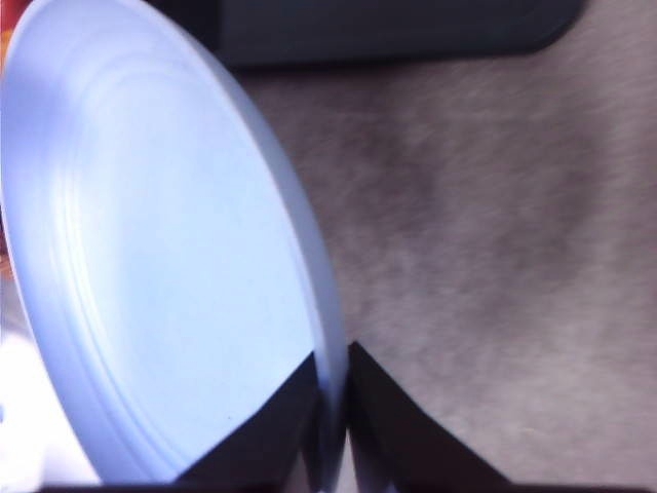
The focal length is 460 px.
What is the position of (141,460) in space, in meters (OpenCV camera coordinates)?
(-0.083, 0.091, 0.198)

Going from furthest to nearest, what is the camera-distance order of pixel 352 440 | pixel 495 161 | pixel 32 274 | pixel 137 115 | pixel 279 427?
pixel 32 274
pixel 495 161
pixel 137 115
pixel 352 440
pixel 279 427

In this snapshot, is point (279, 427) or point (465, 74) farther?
point (465, 74)

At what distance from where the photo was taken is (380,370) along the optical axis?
10.4cm

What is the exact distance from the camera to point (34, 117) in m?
0.187

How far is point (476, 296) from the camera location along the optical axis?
7.64 inches

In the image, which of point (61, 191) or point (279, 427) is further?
point (61, 191)

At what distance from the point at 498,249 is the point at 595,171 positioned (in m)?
0.045

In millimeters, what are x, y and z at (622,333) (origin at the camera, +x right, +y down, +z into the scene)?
(101, 31, 166)

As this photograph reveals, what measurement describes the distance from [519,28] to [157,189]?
151mm

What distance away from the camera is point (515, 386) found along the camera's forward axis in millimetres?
186

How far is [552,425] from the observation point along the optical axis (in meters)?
0.178

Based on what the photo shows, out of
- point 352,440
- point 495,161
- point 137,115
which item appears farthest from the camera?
point 495,161

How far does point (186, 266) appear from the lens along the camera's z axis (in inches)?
6.47

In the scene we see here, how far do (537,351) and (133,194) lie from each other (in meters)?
0.166

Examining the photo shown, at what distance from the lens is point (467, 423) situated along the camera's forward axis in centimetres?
19.7

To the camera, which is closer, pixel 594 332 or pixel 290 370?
pixel 290 370

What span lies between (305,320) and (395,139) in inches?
4.66

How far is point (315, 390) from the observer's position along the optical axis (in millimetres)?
94

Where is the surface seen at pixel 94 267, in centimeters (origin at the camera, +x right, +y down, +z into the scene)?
(-11.0, 1.0, 21.2)

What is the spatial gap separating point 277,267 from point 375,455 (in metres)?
0.065

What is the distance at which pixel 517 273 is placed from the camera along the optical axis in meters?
0.185

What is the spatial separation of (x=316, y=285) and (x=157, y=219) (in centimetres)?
10.1
